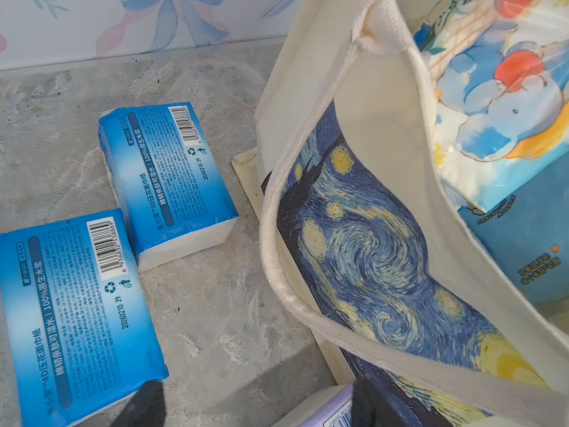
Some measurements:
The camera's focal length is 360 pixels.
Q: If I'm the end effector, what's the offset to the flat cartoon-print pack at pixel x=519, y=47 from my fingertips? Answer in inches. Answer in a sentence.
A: The gripper-frame move from the fingertips to the flat cartoon-print pack at pixel x=519, y=47 is 5.5 inches to the right, 2.6 inches up and 5.6 inches forward.
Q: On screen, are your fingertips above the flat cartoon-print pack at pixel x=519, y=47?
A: No.
